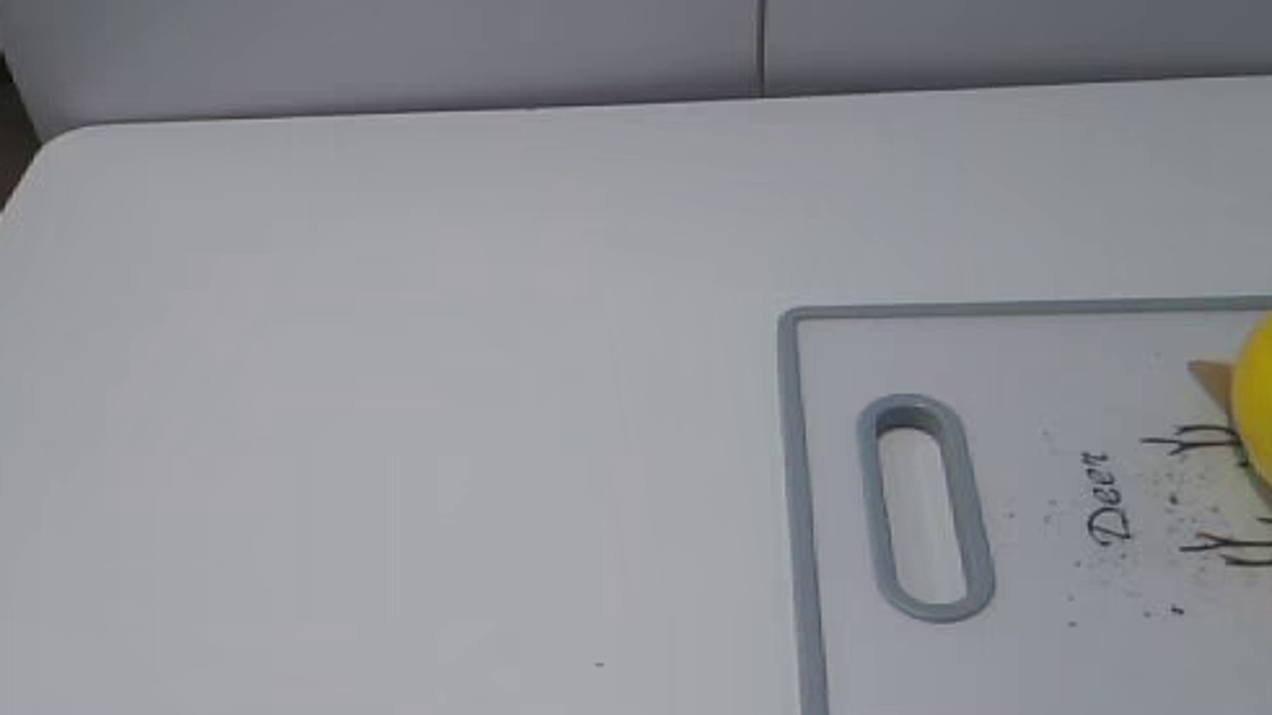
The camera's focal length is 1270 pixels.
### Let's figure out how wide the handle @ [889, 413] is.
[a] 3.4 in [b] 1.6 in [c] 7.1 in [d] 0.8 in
b

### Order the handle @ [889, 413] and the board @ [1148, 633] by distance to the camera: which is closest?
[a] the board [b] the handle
a

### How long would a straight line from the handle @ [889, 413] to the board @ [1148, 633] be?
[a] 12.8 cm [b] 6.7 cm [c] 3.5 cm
a

